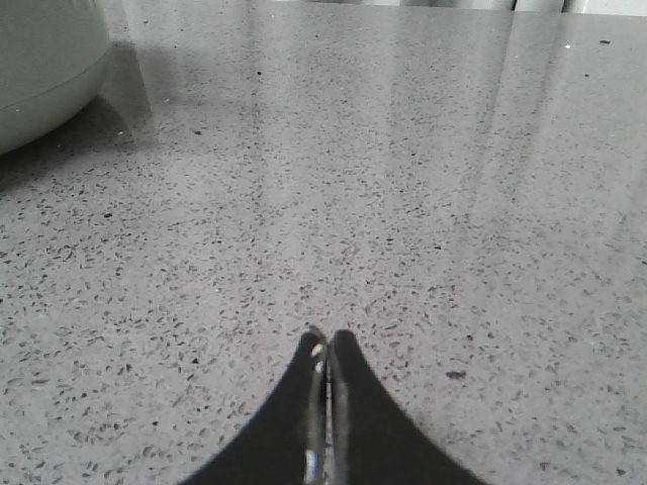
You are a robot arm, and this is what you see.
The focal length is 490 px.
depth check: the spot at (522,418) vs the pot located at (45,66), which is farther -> the pot located at (45,66)
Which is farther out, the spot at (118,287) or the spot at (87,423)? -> the spot at (118,287)
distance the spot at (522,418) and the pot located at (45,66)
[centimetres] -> 25.5 centimetres
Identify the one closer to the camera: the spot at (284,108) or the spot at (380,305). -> the spot at (380,305)
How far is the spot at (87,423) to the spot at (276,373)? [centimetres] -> 5.6 centimetres
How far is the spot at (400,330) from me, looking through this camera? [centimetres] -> 17.6 centimetres
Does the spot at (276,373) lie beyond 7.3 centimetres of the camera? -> yes
